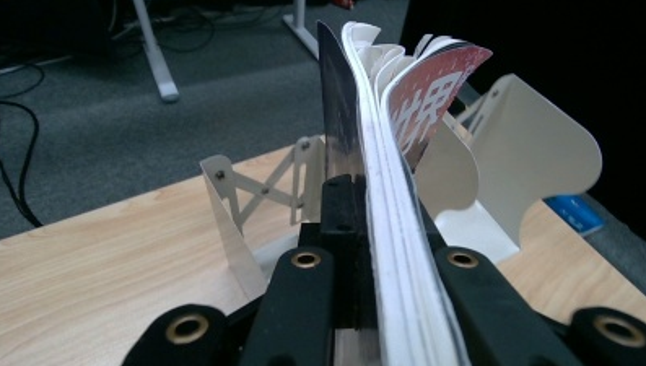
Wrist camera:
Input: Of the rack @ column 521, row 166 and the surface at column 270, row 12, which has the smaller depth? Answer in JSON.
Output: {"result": "rack @ column 521, row 166"}
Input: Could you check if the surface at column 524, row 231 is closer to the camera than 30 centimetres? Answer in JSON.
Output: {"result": false}
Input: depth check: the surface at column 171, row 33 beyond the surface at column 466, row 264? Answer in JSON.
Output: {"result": true}
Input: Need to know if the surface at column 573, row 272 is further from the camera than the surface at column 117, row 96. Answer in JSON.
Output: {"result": false}
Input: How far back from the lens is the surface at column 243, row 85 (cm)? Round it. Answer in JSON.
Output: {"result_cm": 158}
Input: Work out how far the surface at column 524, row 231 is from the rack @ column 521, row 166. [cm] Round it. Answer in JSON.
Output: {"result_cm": 11}
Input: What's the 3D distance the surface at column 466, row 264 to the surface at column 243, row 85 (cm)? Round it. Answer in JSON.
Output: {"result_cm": 162}
